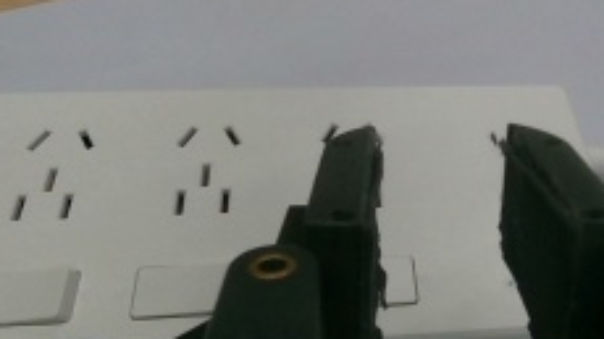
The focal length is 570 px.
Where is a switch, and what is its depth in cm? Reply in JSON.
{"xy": [14, 298], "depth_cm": 14.3}
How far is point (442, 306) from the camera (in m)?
0.15
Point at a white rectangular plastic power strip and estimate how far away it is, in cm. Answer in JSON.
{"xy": [61, 214], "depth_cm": 15.9}
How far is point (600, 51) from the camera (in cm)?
25.0
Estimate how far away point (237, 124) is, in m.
0.18
